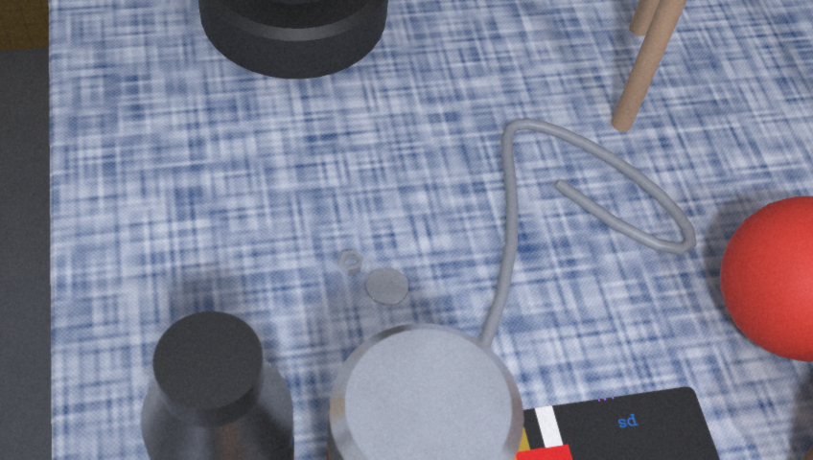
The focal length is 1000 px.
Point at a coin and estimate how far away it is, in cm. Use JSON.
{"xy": [387, 287], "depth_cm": 43.9}
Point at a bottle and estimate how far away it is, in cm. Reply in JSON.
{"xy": [216, 395], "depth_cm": 27.1}
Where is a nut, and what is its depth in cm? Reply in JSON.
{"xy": [351, 256], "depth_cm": 44.6}
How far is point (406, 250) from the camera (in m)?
0.45
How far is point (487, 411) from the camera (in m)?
0.27
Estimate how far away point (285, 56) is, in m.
0.48
